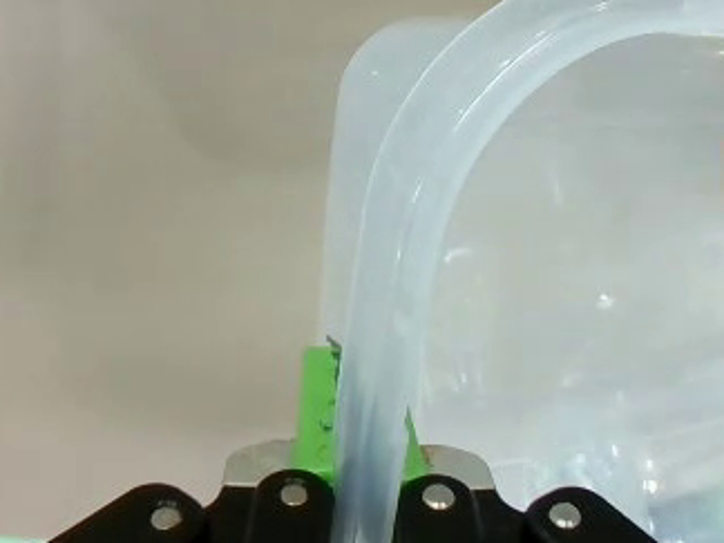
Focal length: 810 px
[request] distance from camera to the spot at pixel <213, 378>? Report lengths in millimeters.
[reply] 361 millimeters
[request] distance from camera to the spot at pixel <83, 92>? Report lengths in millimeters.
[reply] 295 millimeters
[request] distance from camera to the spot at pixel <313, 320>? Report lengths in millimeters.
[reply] 360 millimeters
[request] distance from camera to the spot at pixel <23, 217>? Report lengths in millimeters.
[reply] 310 millimeters
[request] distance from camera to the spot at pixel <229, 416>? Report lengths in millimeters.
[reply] 372 millimeters
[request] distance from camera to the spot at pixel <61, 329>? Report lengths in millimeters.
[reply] 334 millimeters
